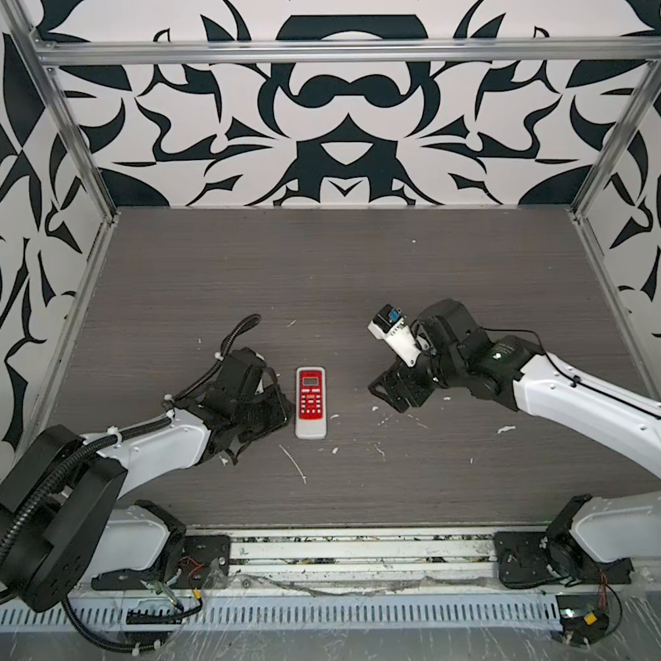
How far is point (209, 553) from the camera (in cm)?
75.5
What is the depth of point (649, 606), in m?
0.720
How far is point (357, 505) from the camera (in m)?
0.810
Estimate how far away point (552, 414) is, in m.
0.563
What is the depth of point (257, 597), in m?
0.726
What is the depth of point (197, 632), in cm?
69.8
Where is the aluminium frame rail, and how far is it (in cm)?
(326, 52), 96.8 cm
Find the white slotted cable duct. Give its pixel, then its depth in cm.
(251, 610), 71.6 cm
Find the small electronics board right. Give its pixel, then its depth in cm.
(583, 619), 71.5 cm
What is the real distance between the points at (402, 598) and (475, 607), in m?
0.105
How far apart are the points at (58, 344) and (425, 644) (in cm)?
86.3
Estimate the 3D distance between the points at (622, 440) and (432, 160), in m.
0.786
